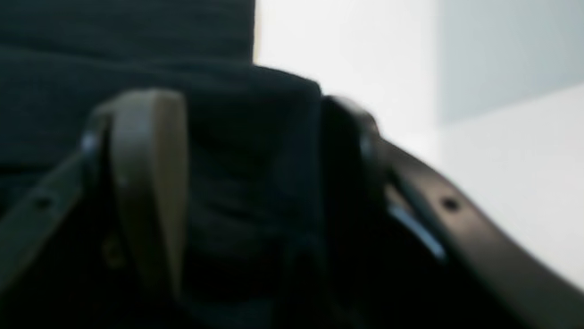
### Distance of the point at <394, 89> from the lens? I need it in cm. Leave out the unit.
23.1

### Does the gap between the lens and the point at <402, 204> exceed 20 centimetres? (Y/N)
N

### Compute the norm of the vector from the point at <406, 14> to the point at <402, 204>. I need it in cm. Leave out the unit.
19.1

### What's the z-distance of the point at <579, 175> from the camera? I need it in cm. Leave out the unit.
22.8

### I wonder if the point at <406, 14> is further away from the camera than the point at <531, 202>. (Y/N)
Y

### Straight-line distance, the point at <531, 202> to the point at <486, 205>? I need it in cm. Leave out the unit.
2.1

